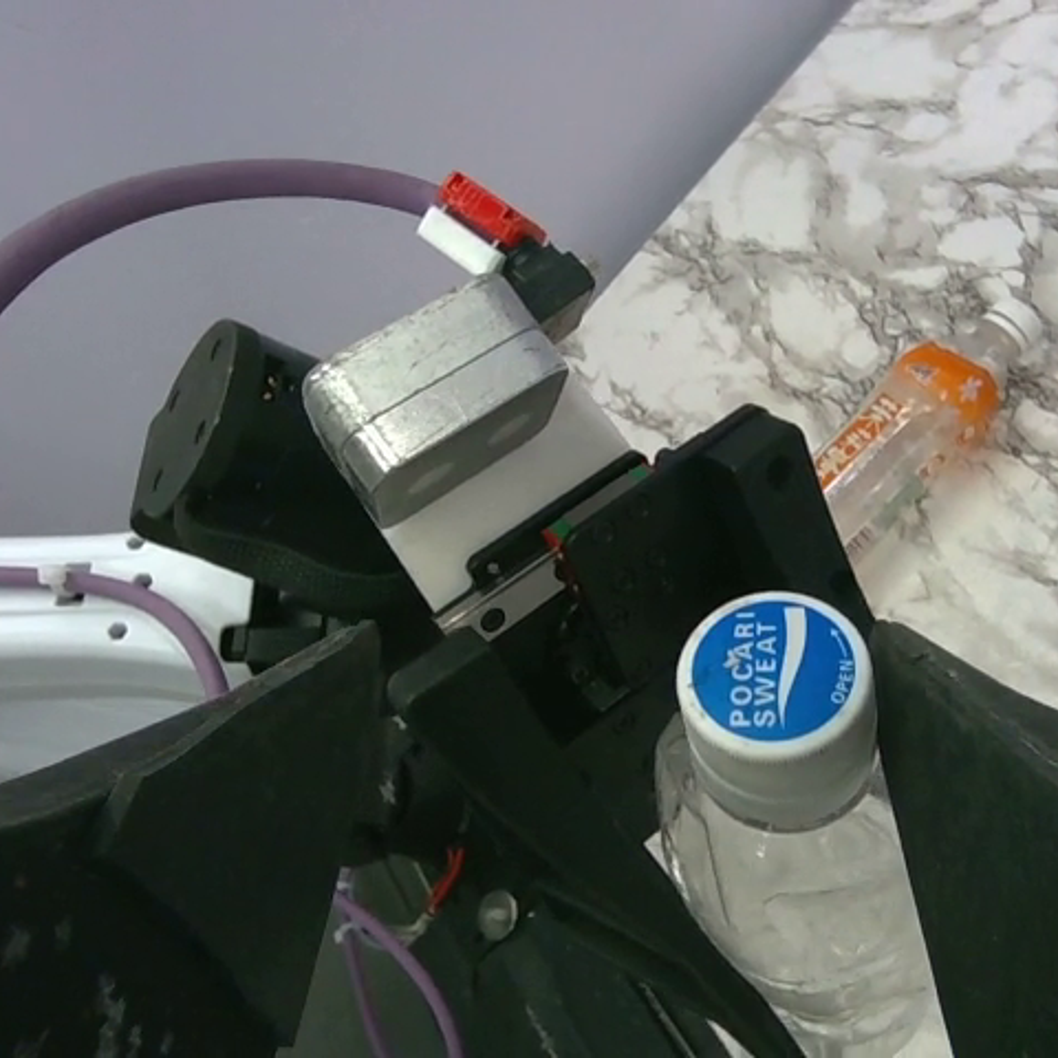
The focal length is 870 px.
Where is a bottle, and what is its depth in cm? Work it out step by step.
Position in the image: (937, 397)
Opposite edges: (884, 376), (958, 452)
Size in pixels = √((958 - 884)² + (452 - 376)²) = 106 px
Physical size ≈ 5.9 cm
Depth = focal length · physical size / size in pixels = 870 · 5.9 / 106 = 48.4 cm
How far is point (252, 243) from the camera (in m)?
0.604
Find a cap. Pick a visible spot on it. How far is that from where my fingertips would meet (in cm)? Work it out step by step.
Where the fingertips would meet: pixel (618, 648), depth ≈ 14.9 cm
Cap: pixel (774, 693), depth ≈ 12.7 cm
Forward = object depth - fingertip depth = 12.7 - 14.9 = -2.2 cm
Right of the fingertips ≈ 2.4 cm
Down from the fingertips ≈ 0.4 cm
Straight-line distance = √(forward² + right² + down²) = √((-2.2)² + 2.4² + 0.4²) = 3.3 cm
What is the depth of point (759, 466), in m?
0.193
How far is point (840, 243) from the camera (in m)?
0.627
